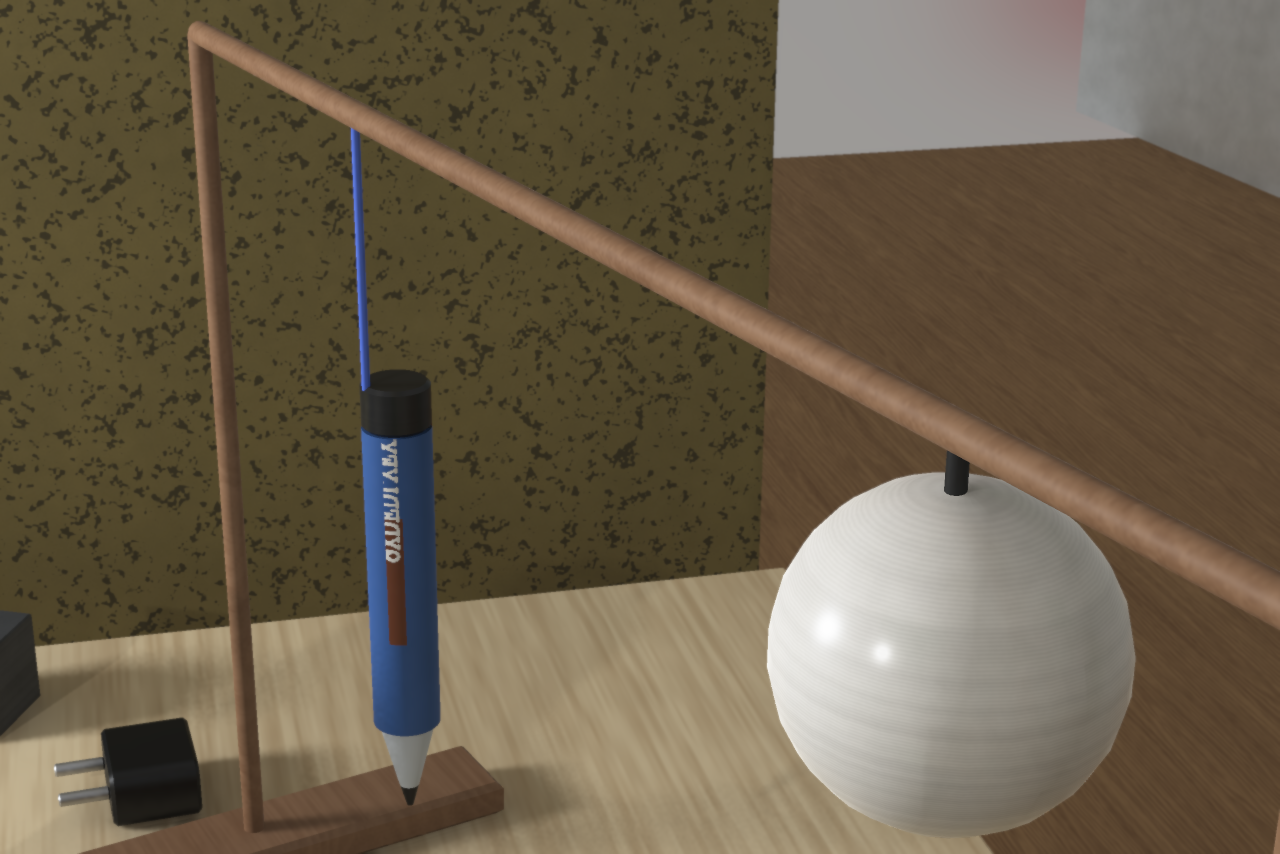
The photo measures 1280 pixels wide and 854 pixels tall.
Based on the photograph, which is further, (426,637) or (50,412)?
(50,412)

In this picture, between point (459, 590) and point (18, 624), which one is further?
point (459, 590)

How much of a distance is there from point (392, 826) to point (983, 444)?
0.411 meters

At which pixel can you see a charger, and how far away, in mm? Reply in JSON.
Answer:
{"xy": [142, 772], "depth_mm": 669}

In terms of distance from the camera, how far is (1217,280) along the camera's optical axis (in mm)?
4286

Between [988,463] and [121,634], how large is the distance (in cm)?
64.0

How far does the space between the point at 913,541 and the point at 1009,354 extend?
3.625 meters

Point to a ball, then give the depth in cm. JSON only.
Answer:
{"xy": [950, 656], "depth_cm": 28.8}

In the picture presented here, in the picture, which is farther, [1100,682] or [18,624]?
[18,624]

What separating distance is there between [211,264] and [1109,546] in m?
2.648

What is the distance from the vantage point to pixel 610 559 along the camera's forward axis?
2.996 feet

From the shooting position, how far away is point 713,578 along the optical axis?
84.8 cm

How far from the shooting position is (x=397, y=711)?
0.529 meters

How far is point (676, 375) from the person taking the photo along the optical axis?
0.888 m

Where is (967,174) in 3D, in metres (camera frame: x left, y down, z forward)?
(-0.792, -0.611, 5.040)

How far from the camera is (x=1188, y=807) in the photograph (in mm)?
2430

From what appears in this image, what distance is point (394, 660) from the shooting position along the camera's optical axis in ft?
1.718

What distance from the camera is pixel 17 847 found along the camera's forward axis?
26.12 inches

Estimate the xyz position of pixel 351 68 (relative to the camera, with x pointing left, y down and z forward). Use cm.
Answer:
(11.2, -13.9, 80.5)
